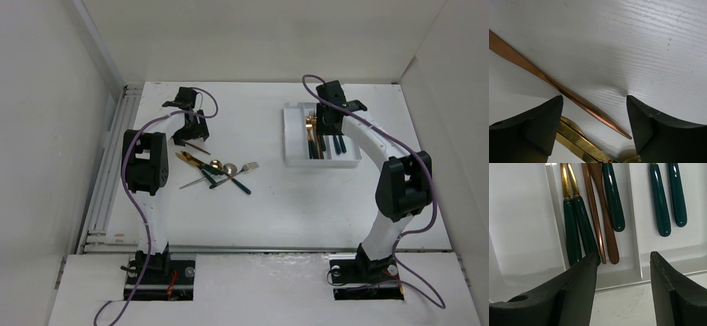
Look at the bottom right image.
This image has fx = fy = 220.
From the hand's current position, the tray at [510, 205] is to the left.
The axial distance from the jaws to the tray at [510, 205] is 8.6cm.
